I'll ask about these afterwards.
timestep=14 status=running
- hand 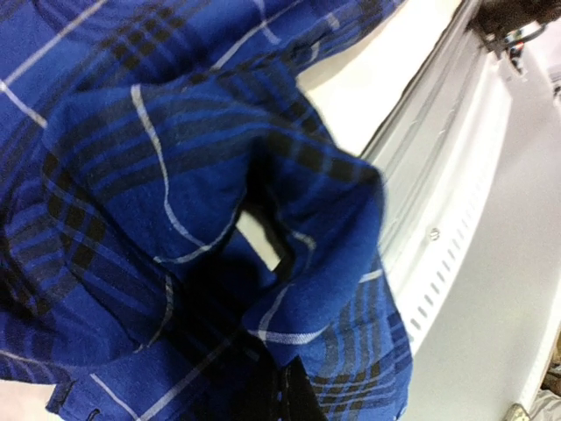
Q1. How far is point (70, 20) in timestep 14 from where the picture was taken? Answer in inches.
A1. 4.5 inches

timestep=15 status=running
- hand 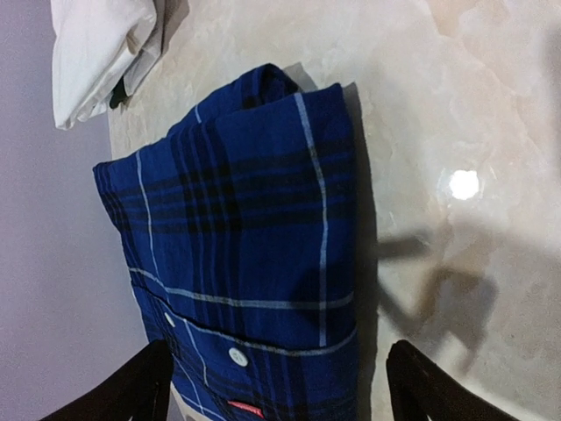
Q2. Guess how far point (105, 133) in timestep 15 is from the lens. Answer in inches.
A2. 18.3 inches

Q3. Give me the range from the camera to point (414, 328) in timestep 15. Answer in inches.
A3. 4.8 inches

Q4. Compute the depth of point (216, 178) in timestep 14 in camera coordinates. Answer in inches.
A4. 4.5 inches

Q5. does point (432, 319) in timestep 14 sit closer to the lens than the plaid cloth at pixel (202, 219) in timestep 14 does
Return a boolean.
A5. False

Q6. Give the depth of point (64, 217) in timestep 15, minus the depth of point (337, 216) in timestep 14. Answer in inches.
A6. 12.1 inches

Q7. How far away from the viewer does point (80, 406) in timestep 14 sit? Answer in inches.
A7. 3.9 inches

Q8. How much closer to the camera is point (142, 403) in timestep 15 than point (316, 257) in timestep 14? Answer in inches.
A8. 1.3 inches

